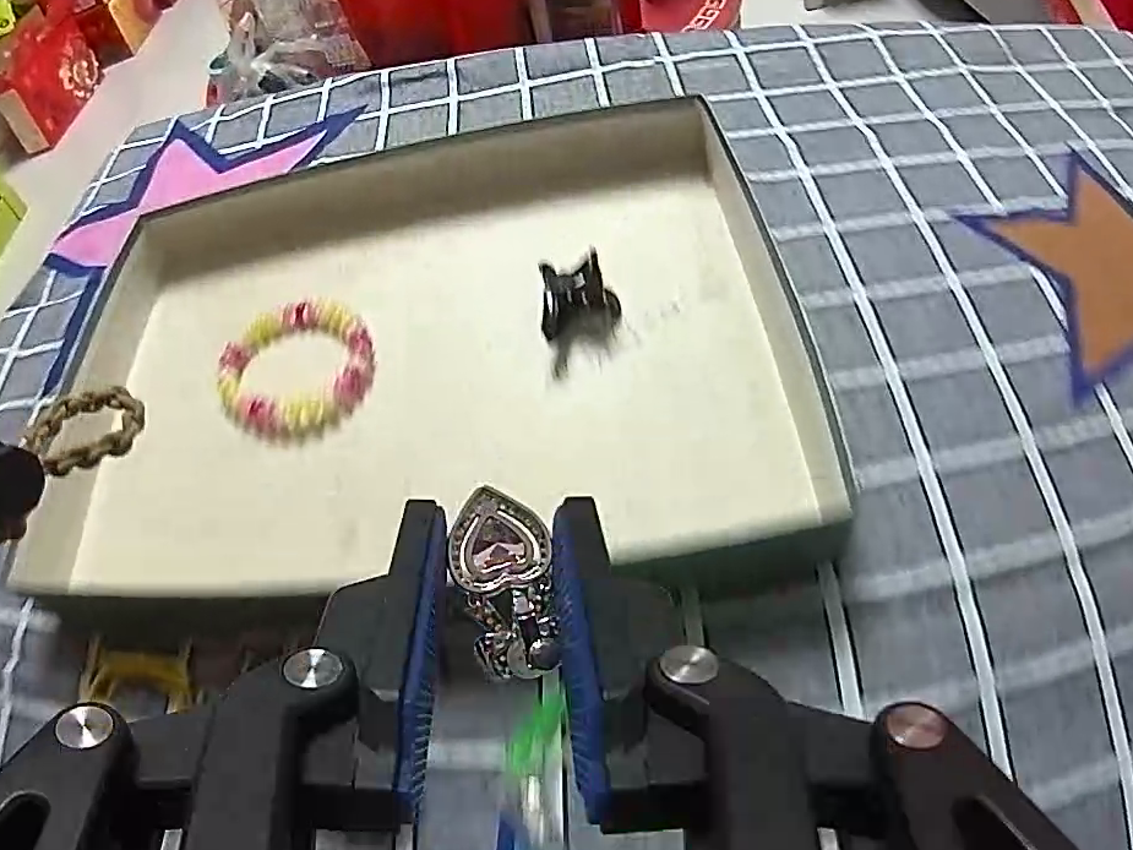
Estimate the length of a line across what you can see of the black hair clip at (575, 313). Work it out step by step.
Real span ~ 3.3 cm
Endpoints: (540, 323), (620, 302)
Span in pixels = sqrt((620 - 540)**2 + (323 - 302)**2) = 83 px
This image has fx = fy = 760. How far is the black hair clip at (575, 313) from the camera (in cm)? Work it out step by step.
Depth = focal length * real span / span in pixels = 760 * 3.3 / 83 = 30.2 cm
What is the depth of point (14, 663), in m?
0.24
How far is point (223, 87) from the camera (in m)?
0.84
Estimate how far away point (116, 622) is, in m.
0.24
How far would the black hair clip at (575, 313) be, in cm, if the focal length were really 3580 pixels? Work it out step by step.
Depth = focal length * real span / span in pixels = 3580 * 3.3 / 83 = 142.3 cm
